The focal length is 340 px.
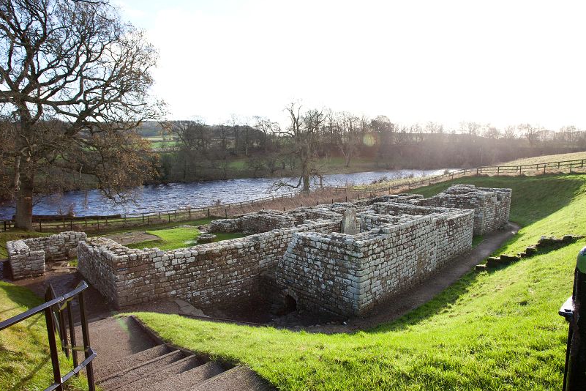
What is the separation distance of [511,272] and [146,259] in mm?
10290

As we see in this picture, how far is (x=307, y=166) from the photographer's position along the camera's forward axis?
35.5 m

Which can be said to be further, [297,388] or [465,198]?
[465,198]

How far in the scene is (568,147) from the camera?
56.8 m

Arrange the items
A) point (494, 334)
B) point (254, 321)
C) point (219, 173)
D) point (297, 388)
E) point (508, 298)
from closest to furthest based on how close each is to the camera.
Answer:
point (297, 388) < point (494, 334) < point (508, 298) < point (254, 321) < point (219, 173)

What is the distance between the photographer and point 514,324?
5698mm

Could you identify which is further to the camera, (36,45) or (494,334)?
(36,45)

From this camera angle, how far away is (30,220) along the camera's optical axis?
19819 millimetres

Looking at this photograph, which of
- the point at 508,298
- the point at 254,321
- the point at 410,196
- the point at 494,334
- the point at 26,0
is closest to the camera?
the point at 494,334

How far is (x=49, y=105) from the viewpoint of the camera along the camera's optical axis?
17.2 m

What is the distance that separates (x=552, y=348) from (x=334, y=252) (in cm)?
511

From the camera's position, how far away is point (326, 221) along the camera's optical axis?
12.2 meters

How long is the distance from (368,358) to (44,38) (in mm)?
19630

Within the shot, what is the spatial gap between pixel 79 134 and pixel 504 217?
25092 millimetres

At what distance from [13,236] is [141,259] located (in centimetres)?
1276

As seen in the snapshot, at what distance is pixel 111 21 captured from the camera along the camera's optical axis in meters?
18.3

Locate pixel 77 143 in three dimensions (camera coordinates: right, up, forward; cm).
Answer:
(-1182, 287, 1890)

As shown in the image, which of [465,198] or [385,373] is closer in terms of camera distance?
[385,373]

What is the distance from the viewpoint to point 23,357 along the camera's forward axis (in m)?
4.23

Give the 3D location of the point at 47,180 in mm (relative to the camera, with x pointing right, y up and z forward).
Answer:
(-15917, 969, 22263)

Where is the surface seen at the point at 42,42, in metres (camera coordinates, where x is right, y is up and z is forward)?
(-11.74, 7.15, 16.18)

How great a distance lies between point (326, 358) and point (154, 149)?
58907 mm

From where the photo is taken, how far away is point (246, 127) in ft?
224
